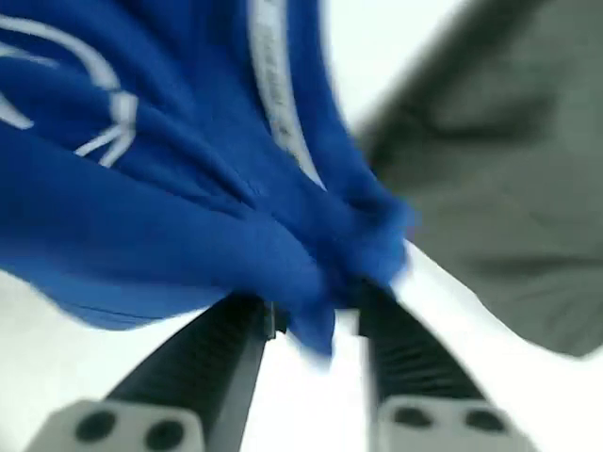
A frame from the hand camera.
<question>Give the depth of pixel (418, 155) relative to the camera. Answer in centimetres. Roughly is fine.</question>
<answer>16 centimetres.</answer>
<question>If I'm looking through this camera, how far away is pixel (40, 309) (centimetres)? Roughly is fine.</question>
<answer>19 centimetres.</answer>
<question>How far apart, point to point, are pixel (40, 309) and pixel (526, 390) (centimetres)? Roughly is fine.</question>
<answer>25 centimetres.</answer>
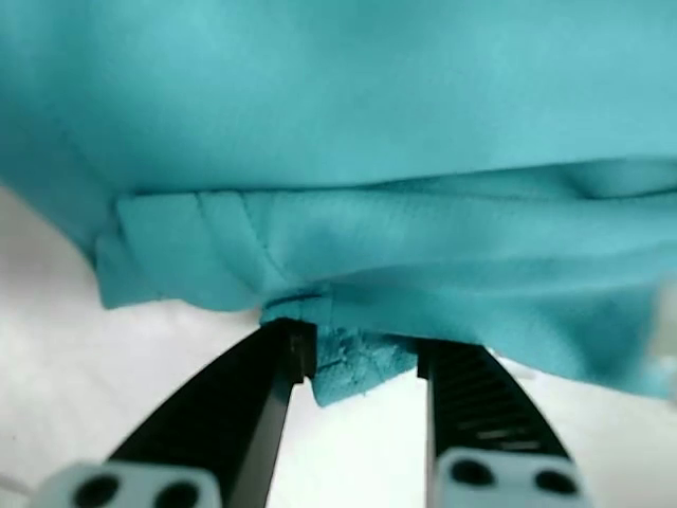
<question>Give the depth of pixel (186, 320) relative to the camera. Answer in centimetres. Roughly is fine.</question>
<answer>11 centimetres.</answer>
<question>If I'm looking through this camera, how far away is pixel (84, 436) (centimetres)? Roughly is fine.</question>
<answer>14 centimetres.</answer>
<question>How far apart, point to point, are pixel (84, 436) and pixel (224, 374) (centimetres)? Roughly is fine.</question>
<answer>6 centimetres.</answer>
